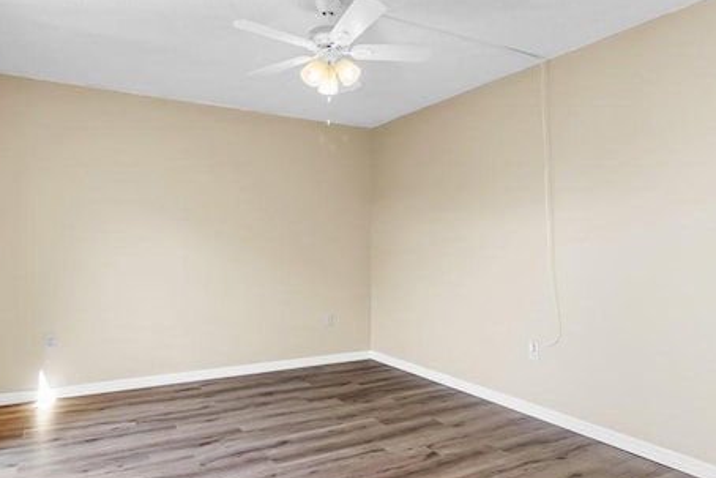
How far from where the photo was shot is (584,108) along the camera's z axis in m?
3.28

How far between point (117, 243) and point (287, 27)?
2324mm

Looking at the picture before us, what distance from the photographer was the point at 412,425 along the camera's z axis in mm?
3286

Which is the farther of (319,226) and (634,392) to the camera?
(319,226)

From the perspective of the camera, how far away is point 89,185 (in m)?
3.79

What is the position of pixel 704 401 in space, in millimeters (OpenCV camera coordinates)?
(1861, 883, 2657)

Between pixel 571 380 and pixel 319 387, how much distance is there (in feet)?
6.57

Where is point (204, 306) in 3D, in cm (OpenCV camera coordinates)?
(-142, 63, 425)

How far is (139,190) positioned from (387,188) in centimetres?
245

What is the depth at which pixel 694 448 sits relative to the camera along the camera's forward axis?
268 cm

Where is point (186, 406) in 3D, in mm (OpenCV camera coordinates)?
(-1322, 1288, 3514)

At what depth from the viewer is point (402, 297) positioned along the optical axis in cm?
484

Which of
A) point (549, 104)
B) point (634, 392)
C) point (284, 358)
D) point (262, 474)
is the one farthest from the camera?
point (284, 358)

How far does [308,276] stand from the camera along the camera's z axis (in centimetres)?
485

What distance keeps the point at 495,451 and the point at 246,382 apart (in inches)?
89.0

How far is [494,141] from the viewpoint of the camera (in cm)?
390

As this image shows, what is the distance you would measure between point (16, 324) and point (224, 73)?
253cm

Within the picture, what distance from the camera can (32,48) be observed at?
9.94 ft

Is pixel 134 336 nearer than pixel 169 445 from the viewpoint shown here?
No

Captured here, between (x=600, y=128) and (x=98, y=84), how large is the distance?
3.74 meters

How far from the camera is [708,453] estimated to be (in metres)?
2.63

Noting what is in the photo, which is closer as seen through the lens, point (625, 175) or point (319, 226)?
point (625, 175)

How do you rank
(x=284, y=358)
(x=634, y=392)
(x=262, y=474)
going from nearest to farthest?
1. (x=262, y=474)
2. (x=634, y=392)
3. (x=284, y=358)
